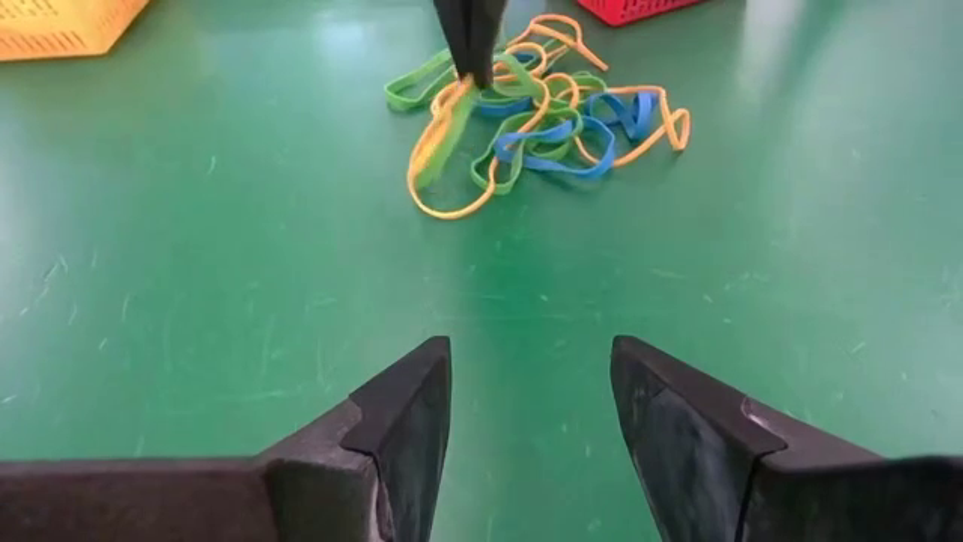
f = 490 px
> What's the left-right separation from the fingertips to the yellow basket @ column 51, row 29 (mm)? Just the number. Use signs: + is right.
-300
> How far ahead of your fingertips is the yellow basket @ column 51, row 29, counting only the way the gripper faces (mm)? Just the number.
261
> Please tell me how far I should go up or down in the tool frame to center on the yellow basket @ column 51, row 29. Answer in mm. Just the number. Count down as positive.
-100
